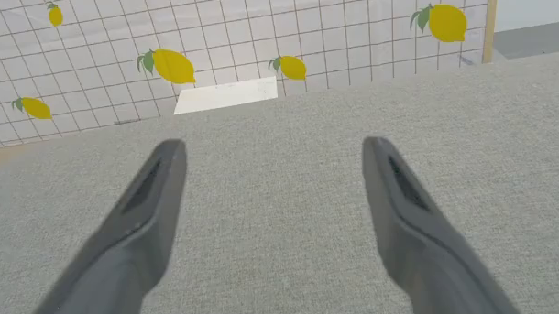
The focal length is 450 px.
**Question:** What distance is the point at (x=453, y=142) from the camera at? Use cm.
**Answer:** 35.7 centimeters

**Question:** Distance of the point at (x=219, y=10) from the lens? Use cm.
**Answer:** 89.5 centimeters

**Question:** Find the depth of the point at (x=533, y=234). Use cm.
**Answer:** 27.5 centimeters

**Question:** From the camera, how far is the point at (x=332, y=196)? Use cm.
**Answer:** 32.5 centimeters

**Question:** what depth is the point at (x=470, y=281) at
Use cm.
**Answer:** 7.3 centimeters

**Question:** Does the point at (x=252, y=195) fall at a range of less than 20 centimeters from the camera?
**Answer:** No

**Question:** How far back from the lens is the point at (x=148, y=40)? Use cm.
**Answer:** 92.5 centimeters

